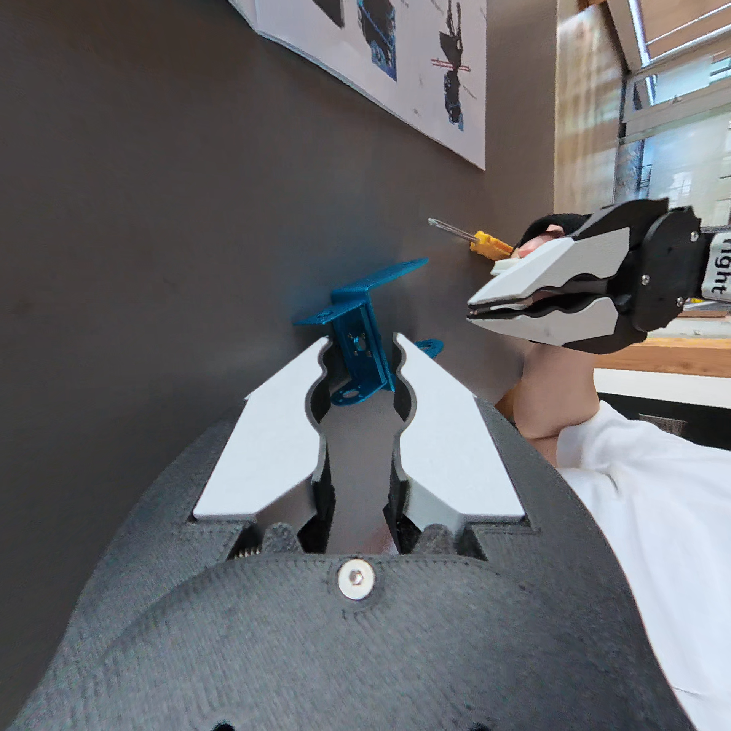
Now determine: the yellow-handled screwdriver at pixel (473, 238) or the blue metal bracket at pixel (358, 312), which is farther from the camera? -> the yellow-handled screwdriver
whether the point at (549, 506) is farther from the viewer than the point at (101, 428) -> no
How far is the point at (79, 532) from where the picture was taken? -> 9.4 centimeters
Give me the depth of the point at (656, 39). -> 481.8 centimeters
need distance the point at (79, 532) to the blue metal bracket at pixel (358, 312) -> 12.4 centimeters
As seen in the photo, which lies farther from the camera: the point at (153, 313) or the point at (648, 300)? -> the point at (648, 300)
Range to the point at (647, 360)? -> 184.4 centimeters
